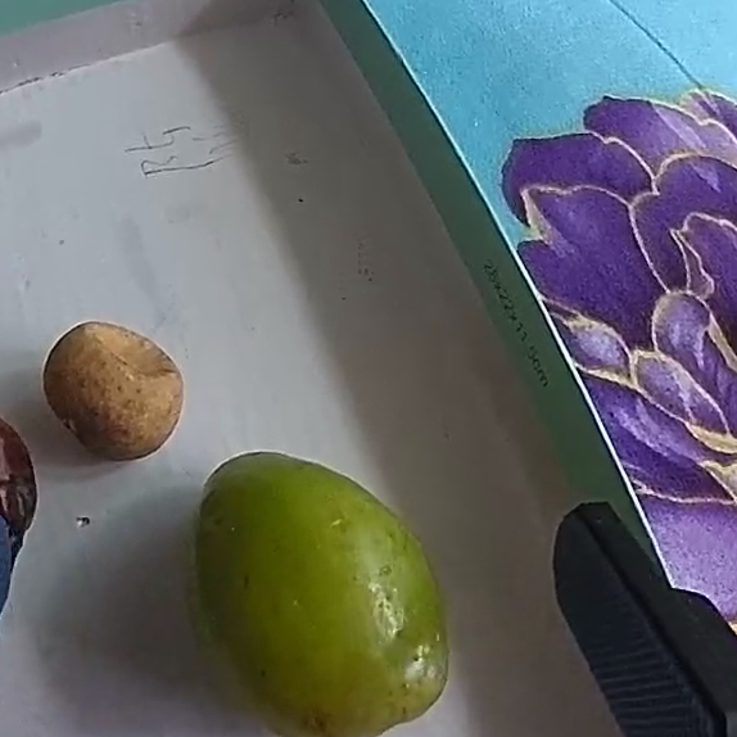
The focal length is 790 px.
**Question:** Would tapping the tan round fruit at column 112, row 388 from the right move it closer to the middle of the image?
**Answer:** No.

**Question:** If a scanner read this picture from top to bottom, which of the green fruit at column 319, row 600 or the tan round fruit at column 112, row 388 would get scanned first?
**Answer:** The tan round fruit.

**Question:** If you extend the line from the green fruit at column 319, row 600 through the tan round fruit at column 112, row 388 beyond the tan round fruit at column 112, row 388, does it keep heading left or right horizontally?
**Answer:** Left.

